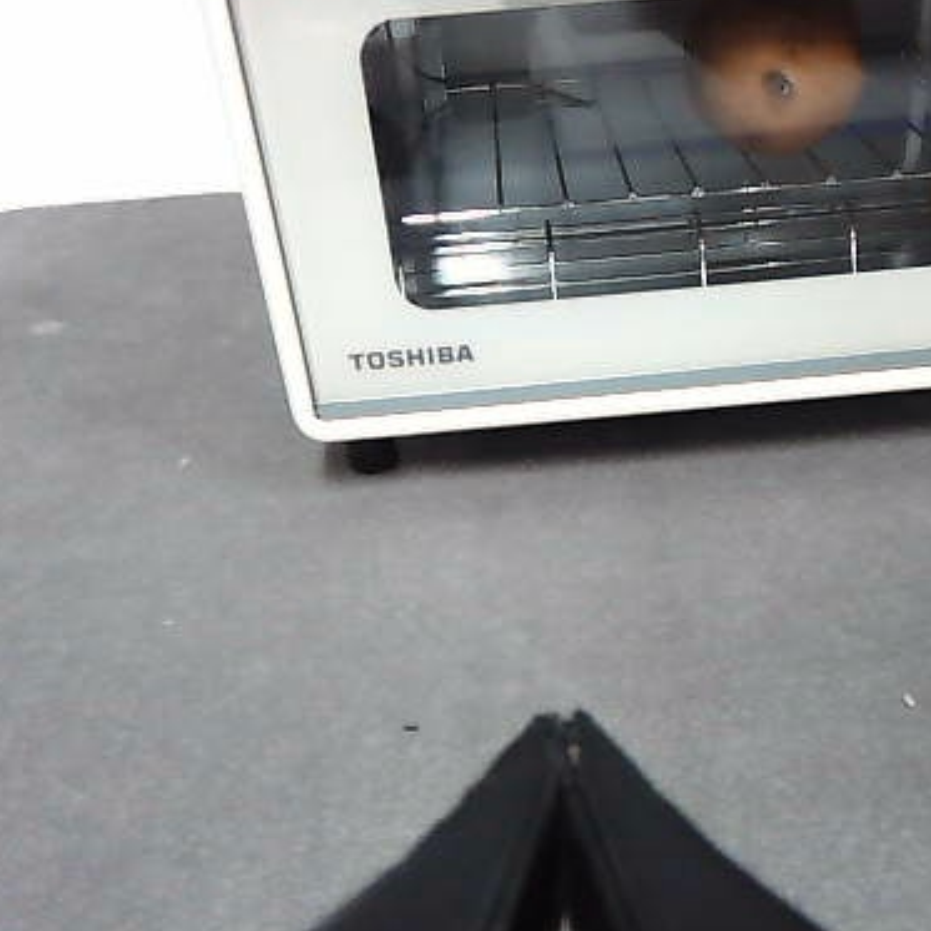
Given the gripper's current pointing direction, how far ahead of the fingertips is the potato at (779,73)?
A) 26 centimeters
B) 15 centimeters
A
What's the forward offset of the cream-white oven at (742,353) from the fingertips along the tool axis?
A) 51 centimeters
B) 28 centimeters
B
For alignment with the potato at (779,73), how much vertical motion in the tool frame does the gripper need?
A) up by 8 centimeters
B) down by 8 centimeters
A
In the photo, does the potato at (779,73) appear to the left of the hand?
A) No
B) Yes
A
quick check: the cream-white oven at (742,353) left or right of the tool tip
A) left
B) right
B
